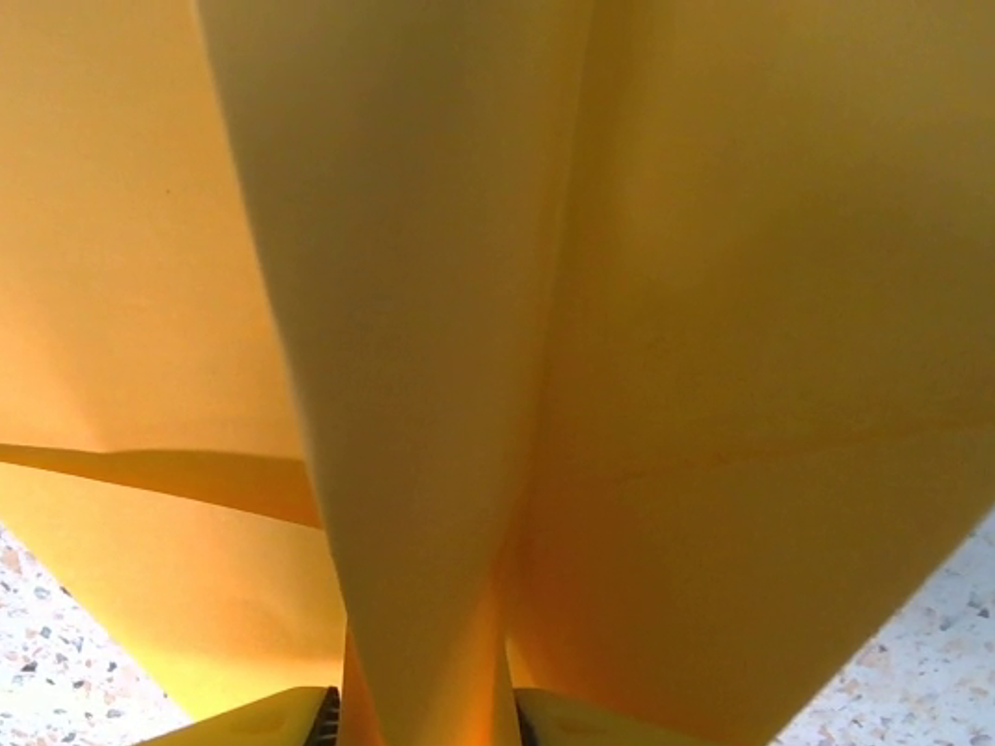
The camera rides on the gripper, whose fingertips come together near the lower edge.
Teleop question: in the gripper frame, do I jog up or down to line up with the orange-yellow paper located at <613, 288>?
up
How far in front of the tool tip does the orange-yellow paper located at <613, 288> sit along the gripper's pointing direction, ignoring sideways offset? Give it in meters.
0.023
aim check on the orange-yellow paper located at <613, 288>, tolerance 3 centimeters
No
